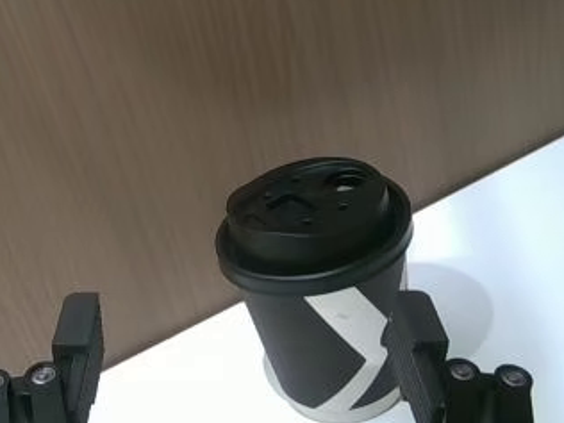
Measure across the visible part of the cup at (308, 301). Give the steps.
Real span ≈ 12.2 cm
Edges: (300, 411), (320, 157)
Span in pixels = √((320 - 300)² + (411 - 157)²) = 255 px
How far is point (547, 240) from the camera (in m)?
0.414
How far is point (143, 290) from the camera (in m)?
0.411
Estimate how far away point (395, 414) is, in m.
0.325
